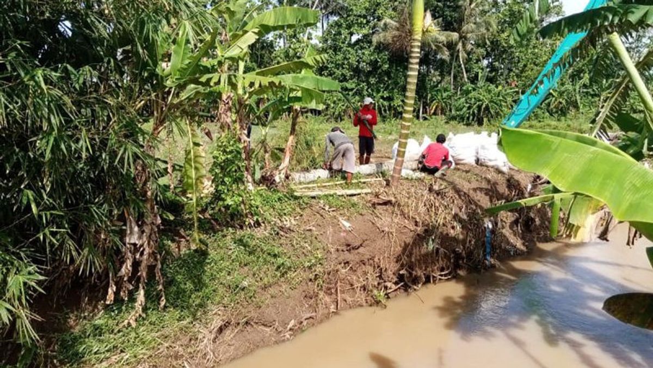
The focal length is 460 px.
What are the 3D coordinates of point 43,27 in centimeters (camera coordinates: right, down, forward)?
(-214, -118, 351)

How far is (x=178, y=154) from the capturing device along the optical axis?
26.1ft

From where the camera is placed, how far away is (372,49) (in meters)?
18.9

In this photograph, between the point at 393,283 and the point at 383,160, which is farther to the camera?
the point at 383,160

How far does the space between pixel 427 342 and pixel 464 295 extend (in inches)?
56.0

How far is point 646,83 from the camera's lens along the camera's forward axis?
5.64m

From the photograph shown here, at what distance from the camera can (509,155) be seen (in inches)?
105

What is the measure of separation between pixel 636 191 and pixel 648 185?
60mm

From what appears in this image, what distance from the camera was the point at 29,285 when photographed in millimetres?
3566

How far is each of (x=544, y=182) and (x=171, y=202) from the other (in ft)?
24.5

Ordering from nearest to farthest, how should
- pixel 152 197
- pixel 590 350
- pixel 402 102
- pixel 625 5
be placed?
pixel 625 5 < pixel 152 197 < pixel 590 350 < pixel 402 102

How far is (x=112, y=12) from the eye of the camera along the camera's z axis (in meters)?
3.64

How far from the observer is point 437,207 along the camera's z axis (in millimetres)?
6812

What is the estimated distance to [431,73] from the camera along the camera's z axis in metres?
21.3

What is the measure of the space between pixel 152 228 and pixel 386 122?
14.9m

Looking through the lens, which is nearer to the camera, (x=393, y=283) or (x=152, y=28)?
(x=152, y=28)

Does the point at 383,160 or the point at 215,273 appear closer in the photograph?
the point at 215,273

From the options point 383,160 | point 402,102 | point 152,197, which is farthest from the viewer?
point 402,102

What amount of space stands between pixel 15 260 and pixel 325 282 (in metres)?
3.31

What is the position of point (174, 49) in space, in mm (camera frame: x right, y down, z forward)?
(-1380, -1215, 4199)

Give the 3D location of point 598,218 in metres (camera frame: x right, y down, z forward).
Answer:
(2.80, 0.35, 4.77)

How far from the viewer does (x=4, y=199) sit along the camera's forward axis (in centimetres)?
329

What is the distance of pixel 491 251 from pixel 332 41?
13853mm
